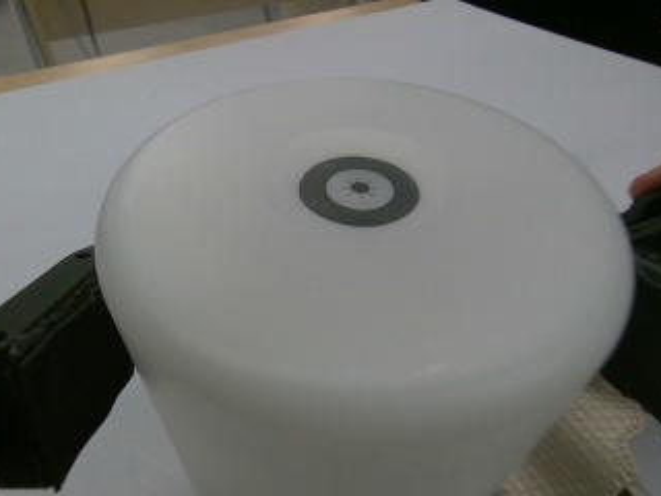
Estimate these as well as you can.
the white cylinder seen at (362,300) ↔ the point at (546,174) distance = 3.8cm
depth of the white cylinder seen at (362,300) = 5.3cm
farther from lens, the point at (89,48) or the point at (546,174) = the point at (89,48)
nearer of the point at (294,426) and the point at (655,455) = the point at (294,426)
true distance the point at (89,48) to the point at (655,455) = 165.6cm
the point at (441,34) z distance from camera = 46.3cm
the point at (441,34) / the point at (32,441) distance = 49.5cm
